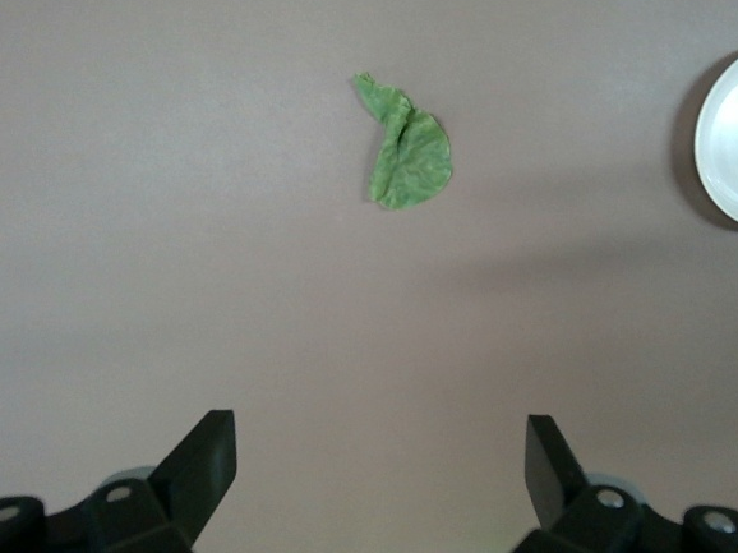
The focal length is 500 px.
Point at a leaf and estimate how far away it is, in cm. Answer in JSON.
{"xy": [413, 166], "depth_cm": 53.2}
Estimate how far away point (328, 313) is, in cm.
56.6
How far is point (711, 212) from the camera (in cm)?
54.9
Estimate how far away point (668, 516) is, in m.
0.62
